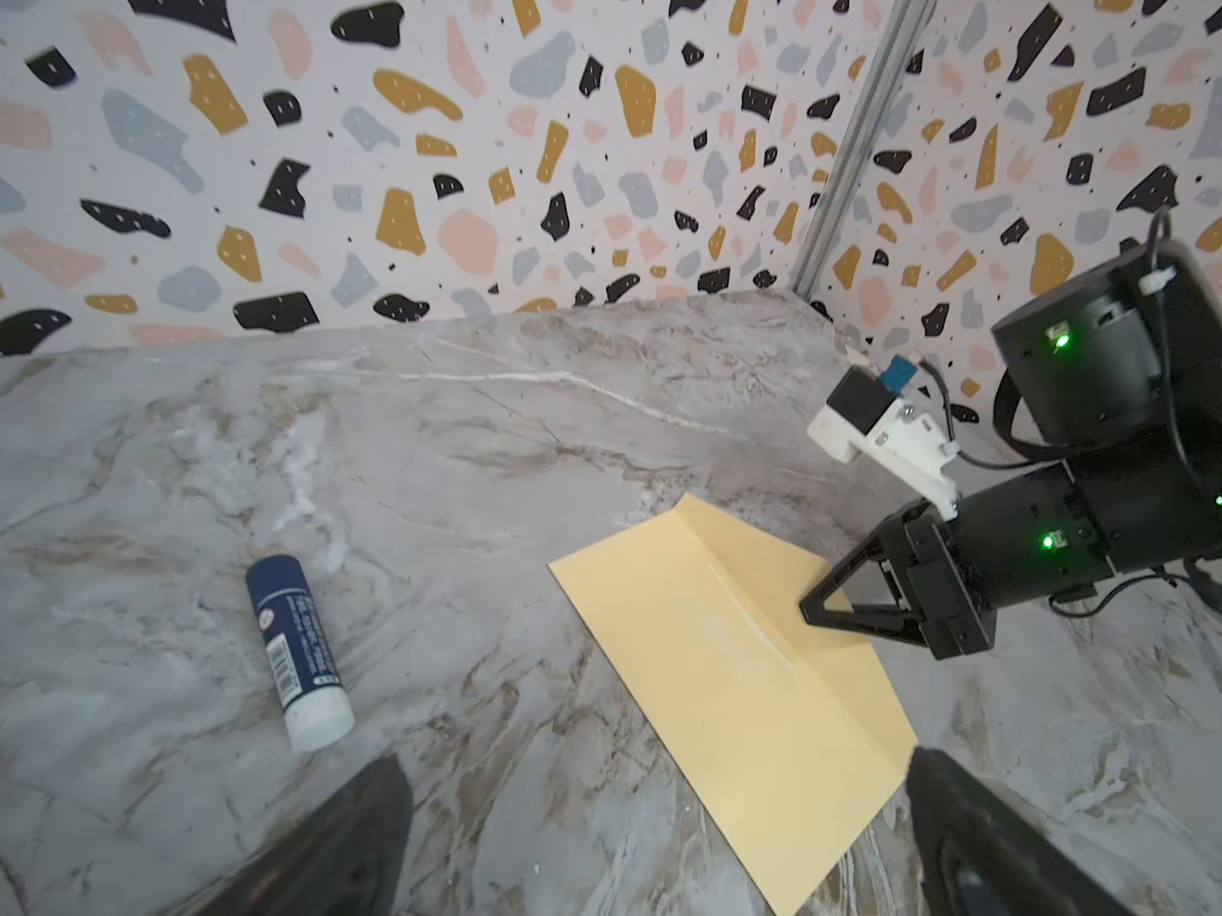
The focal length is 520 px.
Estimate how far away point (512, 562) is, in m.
0.34
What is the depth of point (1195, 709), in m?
0.39
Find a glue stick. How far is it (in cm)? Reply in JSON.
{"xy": [298, 649], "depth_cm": 25.0}
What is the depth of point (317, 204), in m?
0.42
